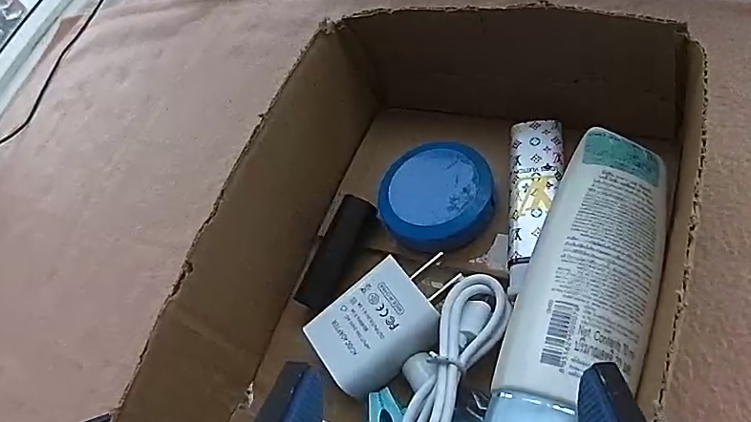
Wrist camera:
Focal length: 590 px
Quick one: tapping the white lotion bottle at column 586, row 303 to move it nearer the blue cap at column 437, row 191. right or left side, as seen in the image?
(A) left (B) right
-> B
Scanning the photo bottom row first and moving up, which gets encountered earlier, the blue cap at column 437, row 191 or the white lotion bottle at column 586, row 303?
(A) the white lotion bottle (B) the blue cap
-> A
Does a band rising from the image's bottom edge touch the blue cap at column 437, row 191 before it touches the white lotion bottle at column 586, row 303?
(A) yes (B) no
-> B
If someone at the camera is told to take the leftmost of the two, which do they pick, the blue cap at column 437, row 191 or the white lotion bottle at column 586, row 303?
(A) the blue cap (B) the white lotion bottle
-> A
